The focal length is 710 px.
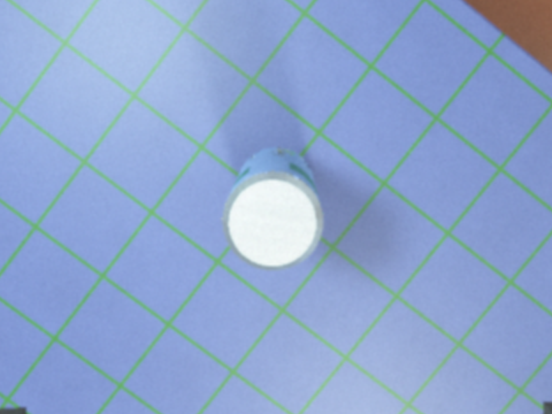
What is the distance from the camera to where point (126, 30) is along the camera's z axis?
485 millimetres

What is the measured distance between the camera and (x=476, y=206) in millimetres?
504

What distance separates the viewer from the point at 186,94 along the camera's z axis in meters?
0.49

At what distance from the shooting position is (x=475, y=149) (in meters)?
0.50

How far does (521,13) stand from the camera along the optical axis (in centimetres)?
108.7

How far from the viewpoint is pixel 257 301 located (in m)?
0.52
